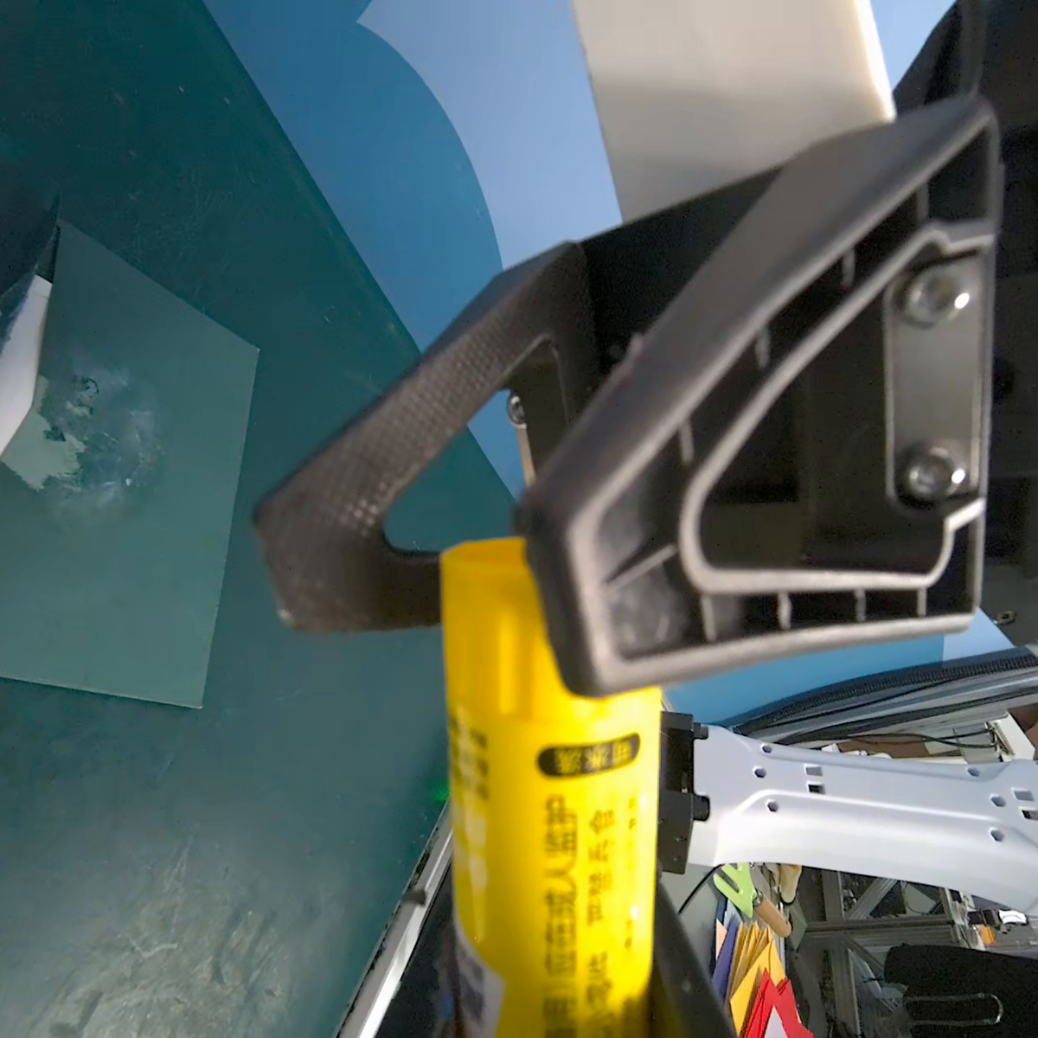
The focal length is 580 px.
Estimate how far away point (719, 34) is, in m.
0.09
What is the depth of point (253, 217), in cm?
39.0
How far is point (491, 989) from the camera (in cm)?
7.0
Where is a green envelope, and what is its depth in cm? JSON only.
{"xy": [68, 592], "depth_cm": 24.0}
